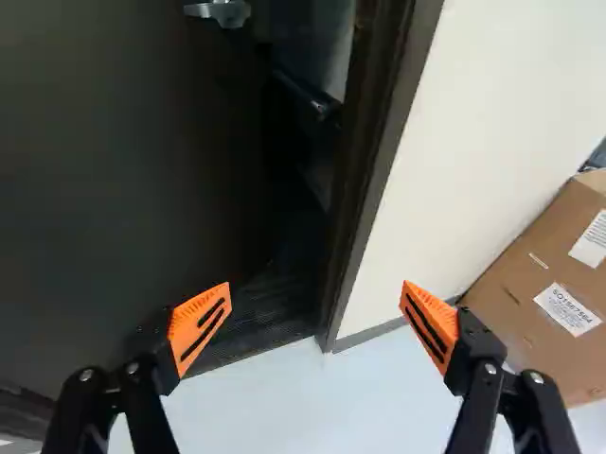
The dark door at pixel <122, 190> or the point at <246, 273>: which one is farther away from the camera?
The point at <246, 273>
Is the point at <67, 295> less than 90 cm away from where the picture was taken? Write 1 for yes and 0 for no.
1
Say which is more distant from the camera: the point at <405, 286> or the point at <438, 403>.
The point at <438, 403>
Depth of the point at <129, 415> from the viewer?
Around 8.5 cm
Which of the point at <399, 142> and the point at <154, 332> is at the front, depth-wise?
The point at <154, 332>
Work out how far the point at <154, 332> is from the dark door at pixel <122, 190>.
Around 59.7 cm
